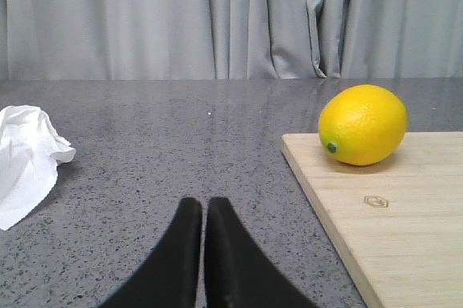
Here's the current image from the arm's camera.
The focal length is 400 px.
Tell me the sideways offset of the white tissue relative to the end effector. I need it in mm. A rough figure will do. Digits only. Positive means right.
-163
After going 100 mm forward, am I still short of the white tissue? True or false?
true
